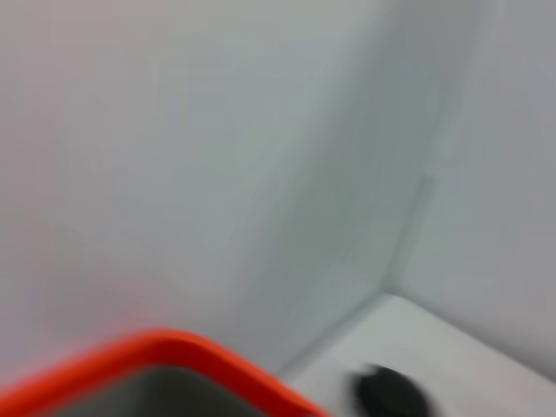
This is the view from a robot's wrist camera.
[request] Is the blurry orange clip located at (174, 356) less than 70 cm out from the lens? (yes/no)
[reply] Yes
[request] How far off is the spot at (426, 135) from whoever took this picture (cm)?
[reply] It's 77.0 cm away.
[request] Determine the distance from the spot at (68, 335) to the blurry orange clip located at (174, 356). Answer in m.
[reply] Estimated: 0.078 m.
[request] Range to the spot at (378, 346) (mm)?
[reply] I'd estimate 746 mm.
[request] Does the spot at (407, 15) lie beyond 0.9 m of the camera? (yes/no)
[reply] No
